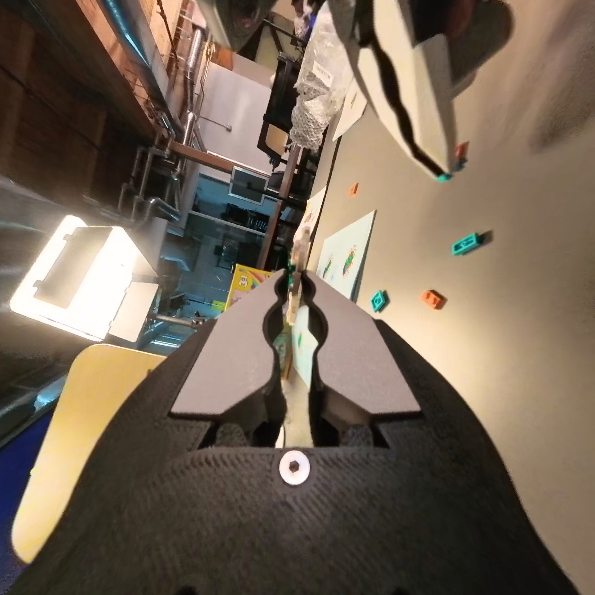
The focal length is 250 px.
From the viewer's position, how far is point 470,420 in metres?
0.063

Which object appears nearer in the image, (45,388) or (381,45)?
(381,45)

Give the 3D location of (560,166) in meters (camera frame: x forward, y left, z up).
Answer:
(0.122, -0.129, 0.064)

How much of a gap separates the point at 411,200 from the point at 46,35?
4.289 meters

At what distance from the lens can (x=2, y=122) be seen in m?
2.236

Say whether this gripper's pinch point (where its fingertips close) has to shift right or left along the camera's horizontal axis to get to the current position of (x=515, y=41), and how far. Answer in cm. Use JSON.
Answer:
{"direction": "right", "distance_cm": 14.5}

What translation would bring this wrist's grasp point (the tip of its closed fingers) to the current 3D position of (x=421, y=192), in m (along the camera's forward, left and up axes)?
(0.071, -0.111, 0.079)

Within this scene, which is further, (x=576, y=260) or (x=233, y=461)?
(x=576, y=260)

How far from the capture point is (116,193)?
13.943 ft

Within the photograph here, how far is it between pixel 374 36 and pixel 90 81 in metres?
4.687

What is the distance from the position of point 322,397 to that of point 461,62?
18.1 centimetres

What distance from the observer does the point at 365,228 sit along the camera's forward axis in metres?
0.309

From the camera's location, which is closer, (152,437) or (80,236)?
(152,437)

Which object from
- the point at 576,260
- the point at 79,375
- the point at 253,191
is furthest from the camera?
the point at 253,191

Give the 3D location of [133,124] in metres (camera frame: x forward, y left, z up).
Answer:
(3.905, 2.572, 2.713)

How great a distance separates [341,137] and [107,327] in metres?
0.752

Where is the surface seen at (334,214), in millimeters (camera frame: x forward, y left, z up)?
(454, -67, 151)

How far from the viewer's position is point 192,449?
0.185ft

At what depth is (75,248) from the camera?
0.475 metres

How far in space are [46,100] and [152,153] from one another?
1.545m

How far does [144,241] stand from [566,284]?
5515mm

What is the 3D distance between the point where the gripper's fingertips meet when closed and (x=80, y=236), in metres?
0.549

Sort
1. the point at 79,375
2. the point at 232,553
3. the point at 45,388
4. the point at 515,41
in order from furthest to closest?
the point at 45,388 → the point at 79,375 → the point at 515,41 → the point at 232,553

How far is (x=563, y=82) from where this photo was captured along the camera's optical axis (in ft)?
0.428

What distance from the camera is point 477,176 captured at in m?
0.168

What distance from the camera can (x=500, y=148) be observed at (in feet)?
0.516

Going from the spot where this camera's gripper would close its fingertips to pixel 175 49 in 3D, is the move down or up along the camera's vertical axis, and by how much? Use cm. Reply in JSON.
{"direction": "up", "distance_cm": 440.5}
